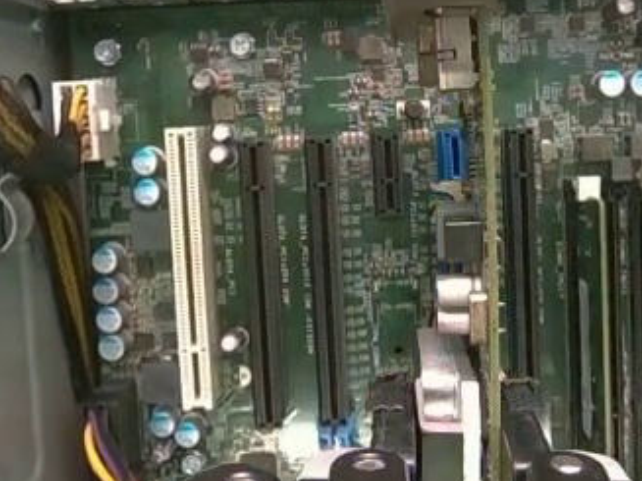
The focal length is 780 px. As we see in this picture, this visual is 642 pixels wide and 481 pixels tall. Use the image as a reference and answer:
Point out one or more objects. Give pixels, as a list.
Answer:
- gpu (450, 283)

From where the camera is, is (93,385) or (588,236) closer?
(588,236)

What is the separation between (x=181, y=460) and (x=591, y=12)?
194mm

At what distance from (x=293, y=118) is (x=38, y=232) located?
0.268 ft

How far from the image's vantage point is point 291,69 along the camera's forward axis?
0.240 metres

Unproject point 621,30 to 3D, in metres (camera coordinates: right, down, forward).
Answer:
(0.094, -0.066, 0.230)

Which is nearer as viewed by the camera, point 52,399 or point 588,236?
point 588,236

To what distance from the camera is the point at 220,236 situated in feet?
0.817

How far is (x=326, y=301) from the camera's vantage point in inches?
9.71

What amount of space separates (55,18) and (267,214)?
89mm

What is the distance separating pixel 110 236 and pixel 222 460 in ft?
0.263

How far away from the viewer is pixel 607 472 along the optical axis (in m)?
0.106

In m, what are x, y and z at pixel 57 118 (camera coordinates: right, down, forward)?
(-0.072, -0.034, 0.219)

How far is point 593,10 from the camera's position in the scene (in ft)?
0.756

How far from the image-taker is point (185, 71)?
0.243 meters

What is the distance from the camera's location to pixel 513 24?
23.3 centimetres

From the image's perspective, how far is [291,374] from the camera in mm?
253

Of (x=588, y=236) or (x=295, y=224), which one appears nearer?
(x=588, y=236)
